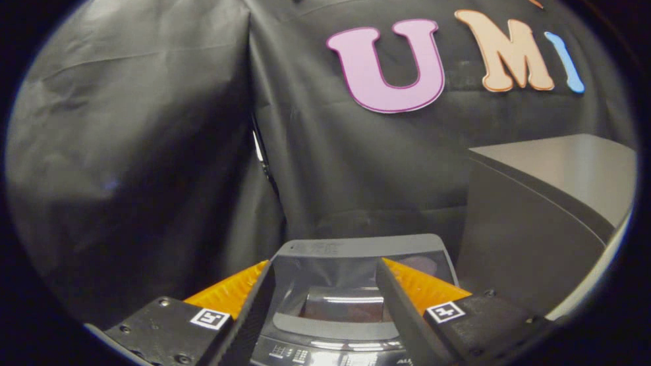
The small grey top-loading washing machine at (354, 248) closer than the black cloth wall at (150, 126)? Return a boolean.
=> false
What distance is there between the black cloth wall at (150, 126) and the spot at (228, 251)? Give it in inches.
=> 14.3 inches
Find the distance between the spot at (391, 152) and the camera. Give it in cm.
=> 55.7 centimetres
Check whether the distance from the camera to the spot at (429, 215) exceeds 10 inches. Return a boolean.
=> true
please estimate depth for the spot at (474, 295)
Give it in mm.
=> 69 millimetres
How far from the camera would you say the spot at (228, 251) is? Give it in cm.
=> 46.2 centimetres
